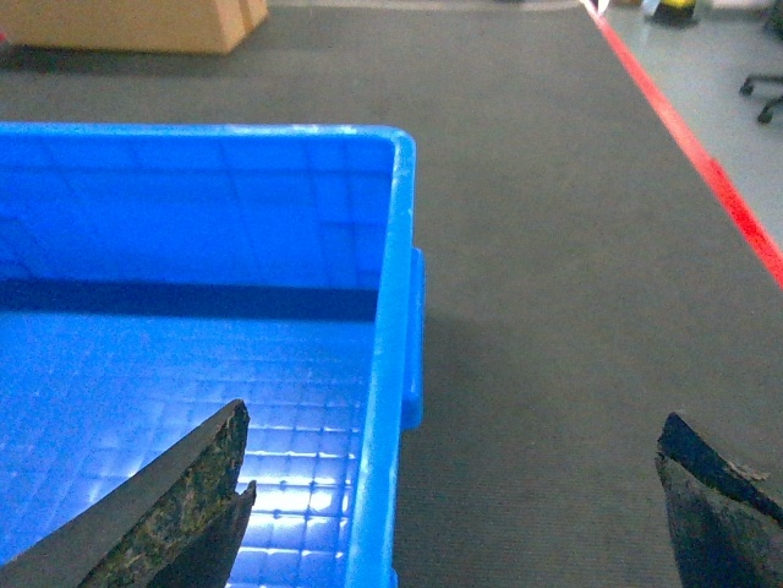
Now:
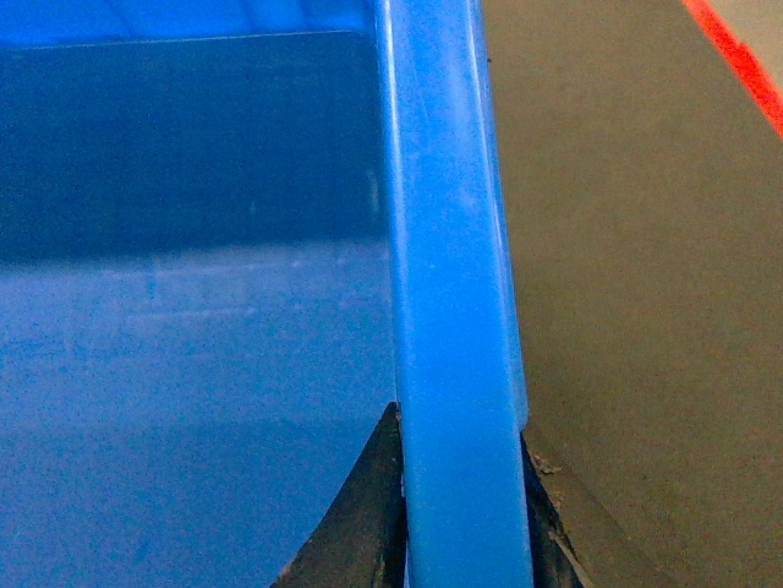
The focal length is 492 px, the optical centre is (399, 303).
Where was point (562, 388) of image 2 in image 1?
[492, 420]
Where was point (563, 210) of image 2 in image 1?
[507, 287]
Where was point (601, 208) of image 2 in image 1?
[539, 289]
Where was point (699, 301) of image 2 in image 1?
[615, 362]
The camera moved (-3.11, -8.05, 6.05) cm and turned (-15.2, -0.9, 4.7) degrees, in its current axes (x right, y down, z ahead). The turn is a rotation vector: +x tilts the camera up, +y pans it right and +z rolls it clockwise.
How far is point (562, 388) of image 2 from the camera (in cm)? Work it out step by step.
Same point in image 1: (492, 420)
Lens distortion: small
Without the rotation = (492, 420) rotated by (15.2, 0.9, -4.7) degrees = (501, 280)
Parallax in y = 280 − 388 = -108 px
Pixels from centre = 280 − 303 = -23 px
Depth = (focal length × move down − pixels from centre × move ahead) / parallax = (492 × (-8.05) − (-23) × 6.05) / (-108) = (-3960.6 − (-139.15)) / (-108) = -3821.45 / (-108) = 35.4 cm
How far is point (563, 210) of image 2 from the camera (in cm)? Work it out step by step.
Same point in image 1: (507, 287)
Lens distortion: small
Without the rotation = (507, 287) rotated by (15.2, 0.9, -4.7) degrees = (513, 142)
Parallax in y = 142 − 210 = -68 px
Pixels from centre = 142 − 303 = -161 px
Depth = (focal length × move down − pixels from centre × move ahead) / parallax = (492 × (-8.05) − (-161) × 6.05) / (-68) = (-3960.6 − (-974.05)) / (-68) = -2986.55 / (-68) = 43.9 cm
